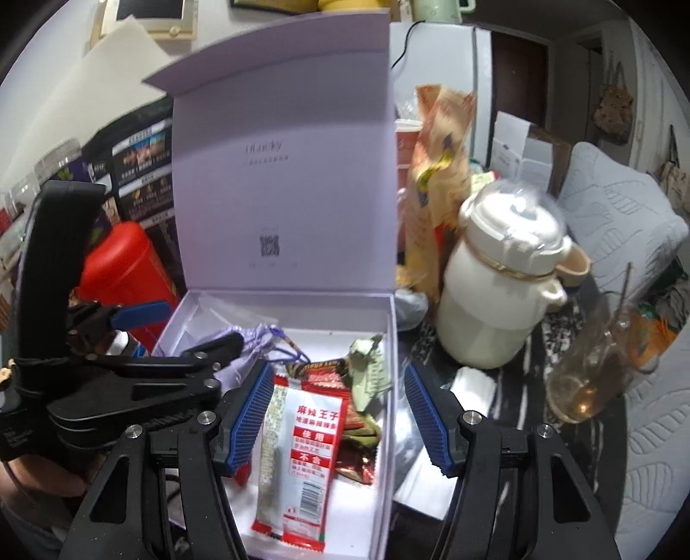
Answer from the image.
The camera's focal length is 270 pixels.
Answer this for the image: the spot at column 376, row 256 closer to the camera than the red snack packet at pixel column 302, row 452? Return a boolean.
false

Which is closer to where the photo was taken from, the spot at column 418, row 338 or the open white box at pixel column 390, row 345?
It looks like the open white box at pixel column 390, row 345 is nearer.

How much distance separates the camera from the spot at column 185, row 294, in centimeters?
The spot at column 185, row 294 sits about 28.3 centimeters away.

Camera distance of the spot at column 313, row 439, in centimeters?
15.1 centimeters from the camera.

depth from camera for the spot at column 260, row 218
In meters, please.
Approximately 0.222 meters.

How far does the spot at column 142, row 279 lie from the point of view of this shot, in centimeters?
The spot at column 142, row 279 sits about 20.4 centimeters away.

